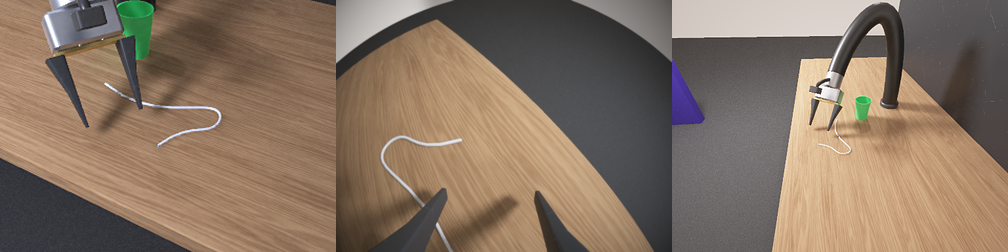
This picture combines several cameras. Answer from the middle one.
[request] hey which is further back, point 460,126 or point 472,24
[reply] point 472,24
[request] Please compare point 452,101 and point 501,150 and say which is nearer to the camera.
[reply] point 501,150
[request] Let me know the depth of point 519,124. No need to be exact.
[reply] 19 cm
[request] What's the depth of point 499,65 in this frame? No need to be exact.
[reply] 122 cm
[request] How far does the camera sit from point 456,25? No need to be exact.
[reply] 180 cm
